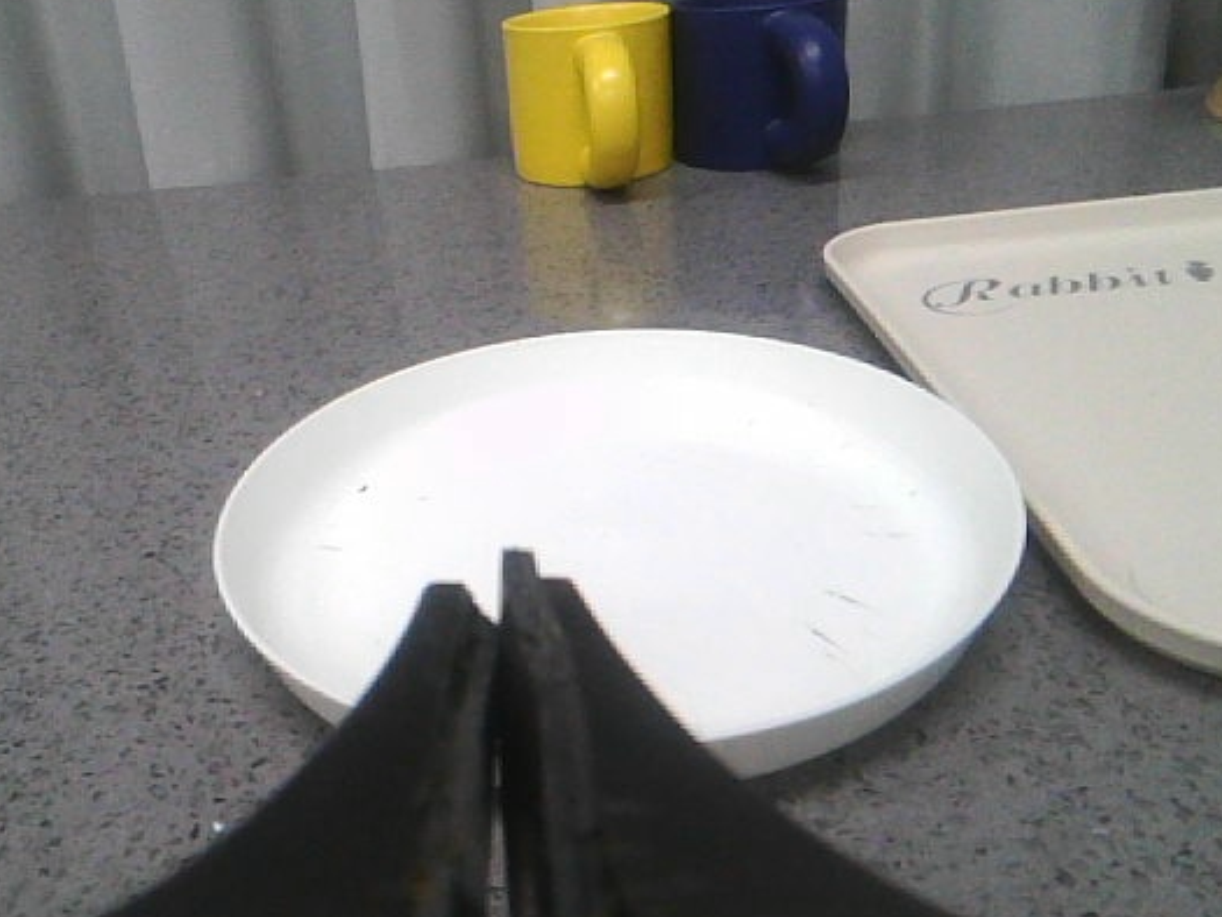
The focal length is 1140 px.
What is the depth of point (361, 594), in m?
0.274
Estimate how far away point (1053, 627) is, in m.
0.239
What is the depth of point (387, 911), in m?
0.061
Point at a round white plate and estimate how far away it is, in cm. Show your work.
Location: (787, 531)
Endpoints: (233, 488), (1006, 588)
Size in pixels = sqrt((1006 - 233)**2 + (588 - 488)**2) = 779 px
Real size ~ 17.9 cm
Distance = focal length * real size / size in pixels = 1140 * 17.9 / 779 = 26.2 cm
